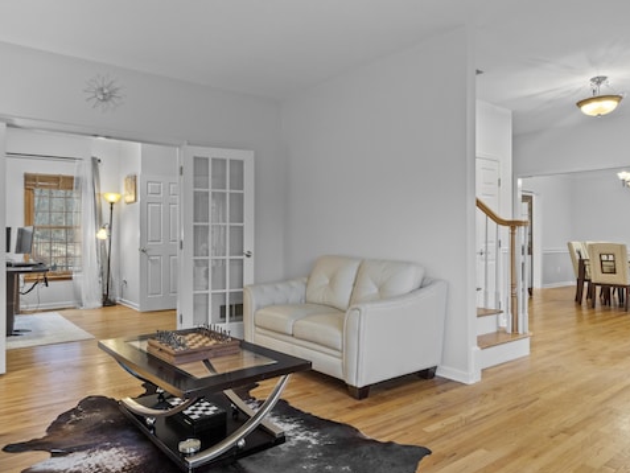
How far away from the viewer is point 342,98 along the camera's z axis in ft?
15.8

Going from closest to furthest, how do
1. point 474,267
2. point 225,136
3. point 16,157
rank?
point 474,267 < point 225,136 < point 16,157

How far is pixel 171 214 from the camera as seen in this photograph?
24.0 ft

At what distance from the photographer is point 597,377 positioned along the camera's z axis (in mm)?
3861

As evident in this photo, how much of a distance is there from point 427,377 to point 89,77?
12.7 feet

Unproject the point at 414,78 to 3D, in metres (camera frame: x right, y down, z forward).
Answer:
(0.83, -1.33, 4.06)

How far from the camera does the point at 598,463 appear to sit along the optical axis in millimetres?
2410

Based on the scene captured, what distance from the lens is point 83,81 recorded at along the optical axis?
427 centimetres

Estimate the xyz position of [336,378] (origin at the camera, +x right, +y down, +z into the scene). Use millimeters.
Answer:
(160, 1080, 3696)

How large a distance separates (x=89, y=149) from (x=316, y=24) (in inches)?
206

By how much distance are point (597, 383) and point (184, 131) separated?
14.0 ft

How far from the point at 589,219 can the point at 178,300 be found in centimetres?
948

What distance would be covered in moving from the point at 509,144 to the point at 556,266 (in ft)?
18.3

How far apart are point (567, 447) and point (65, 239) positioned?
7.33 m

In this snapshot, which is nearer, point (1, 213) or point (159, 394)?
point (159, 394)

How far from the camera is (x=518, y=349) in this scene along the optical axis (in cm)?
438

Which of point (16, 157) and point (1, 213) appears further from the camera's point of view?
point (16, 157)

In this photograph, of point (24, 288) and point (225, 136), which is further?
point (24, 288)

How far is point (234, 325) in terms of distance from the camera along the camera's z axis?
525 centimetres

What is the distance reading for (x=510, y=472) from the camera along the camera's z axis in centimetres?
230

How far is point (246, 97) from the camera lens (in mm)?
5390

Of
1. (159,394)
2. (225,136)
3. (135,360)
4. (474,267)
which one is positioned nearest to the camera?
(135,360)

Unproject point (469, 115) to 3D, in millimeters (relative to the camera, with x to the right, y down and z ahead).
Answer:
(1166, -914, 3665)
